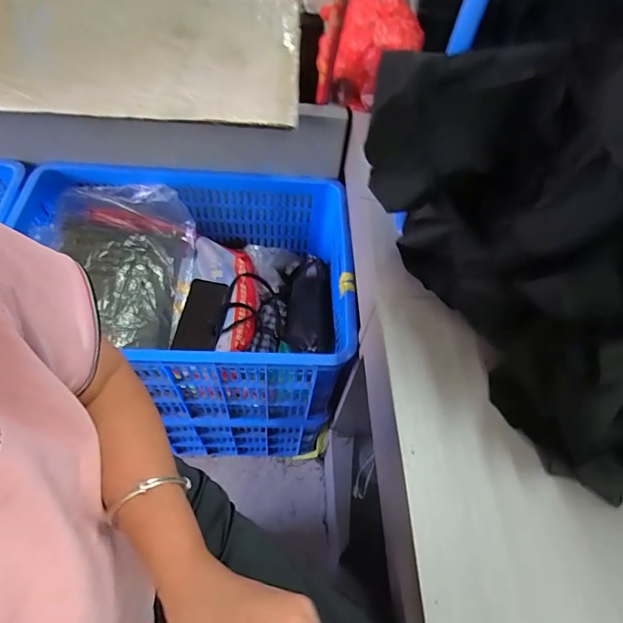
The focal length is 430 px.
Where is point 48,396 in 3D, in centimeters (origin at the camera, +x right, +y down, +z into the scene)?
(-16.7, 5.4, 27.0)

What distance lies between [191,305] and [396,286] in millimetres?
478

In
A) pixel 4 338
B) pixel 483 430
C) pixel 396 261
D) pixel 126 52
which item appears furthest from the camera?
pixel 126 52

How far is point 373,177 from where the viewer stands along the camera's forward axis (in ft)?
1.394

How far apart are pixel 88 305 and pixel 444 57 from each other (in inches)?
14.79

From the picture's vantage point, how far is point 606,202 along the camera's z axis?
1.065 feet

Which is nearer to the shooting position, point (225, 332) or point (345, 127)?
point (345, 127)

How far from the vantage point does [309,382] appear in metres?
0.737

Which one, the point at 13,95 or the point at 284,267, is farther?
the point at 284,267

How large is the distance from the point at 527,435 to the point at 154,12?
3.306 feet

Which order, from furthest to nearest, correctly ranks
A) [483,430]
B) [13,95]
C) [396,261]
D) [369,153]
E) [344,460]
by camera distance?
[344,460] > [13,95] > [396,261] > [483,430] > [369,153]

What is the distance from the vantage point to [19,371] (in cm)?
24.9

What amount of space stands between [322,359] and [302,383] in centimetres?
10.6

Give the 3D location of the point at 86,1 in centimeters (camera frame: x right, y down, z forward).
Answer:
(-44.5, -61.4, 84.3)

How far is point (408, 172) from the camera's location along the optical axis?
42.3 centimetres

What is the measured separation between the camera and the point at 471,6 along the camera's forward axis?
448 millimetres

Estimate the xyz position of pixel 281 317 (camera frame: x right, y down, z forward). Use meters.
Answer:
(-0.064, 0.012, 0.919)

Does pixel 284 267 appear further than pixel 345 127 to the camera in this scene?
Yes

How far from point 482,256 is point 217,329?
583mm

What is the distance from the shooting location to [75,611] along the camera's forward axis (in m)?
0.282

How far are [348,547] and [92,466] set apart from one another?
27.27 inches

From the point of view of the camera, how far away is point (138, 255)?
82.8cm

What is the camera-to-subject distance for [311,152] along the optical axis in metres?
0.809
